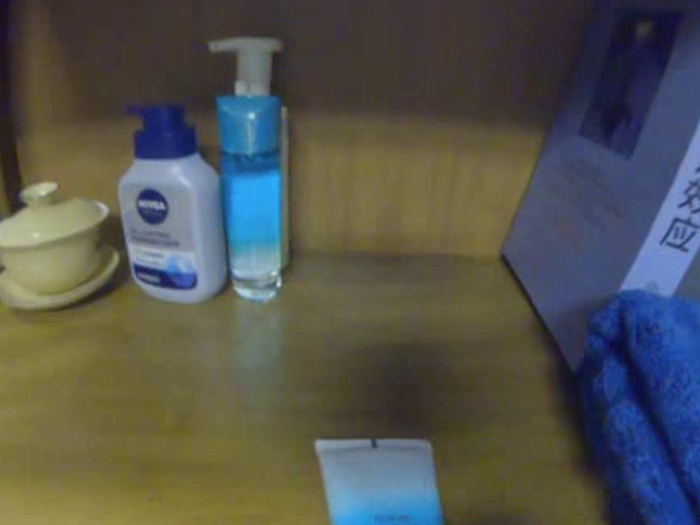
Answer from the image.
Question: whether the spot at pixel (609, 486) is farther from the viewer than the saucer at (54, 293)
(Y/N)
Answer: N

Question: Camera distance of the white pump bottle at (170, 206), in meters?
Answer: around 0.306 m

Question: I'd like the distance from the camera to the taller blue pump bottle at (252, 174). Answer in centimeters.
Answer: around 31.6 cm

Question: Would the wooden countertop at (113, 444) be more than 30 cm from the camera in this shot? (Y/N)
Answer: N

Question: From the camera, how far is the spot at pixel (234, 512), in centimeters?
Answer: around 18.3 cm

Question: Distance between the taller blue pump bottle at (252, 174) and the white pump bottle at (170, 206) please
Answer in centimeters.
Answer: around 5.3 cm

